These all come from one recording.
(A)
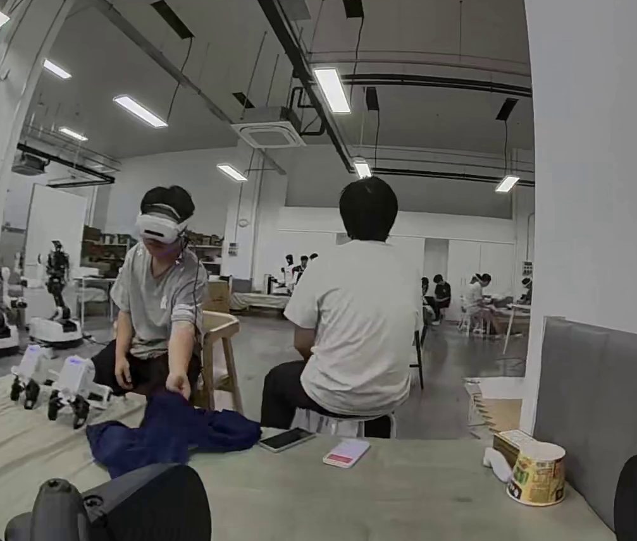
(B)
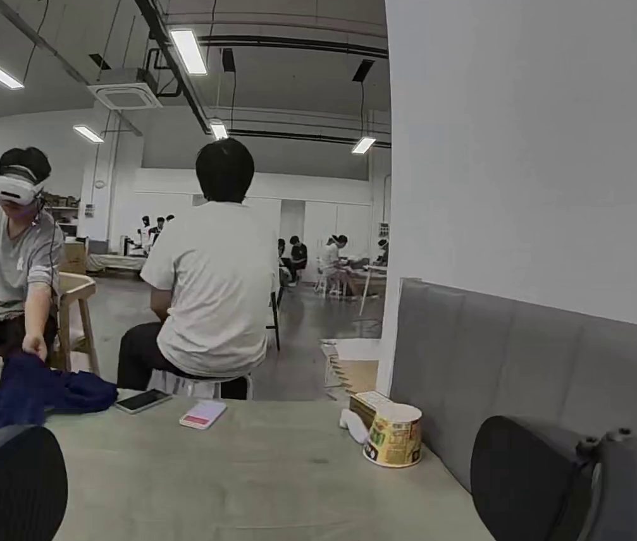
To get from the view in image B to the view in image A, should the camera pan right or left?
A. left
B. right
A
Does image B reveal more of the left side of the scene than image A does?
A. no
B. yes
A
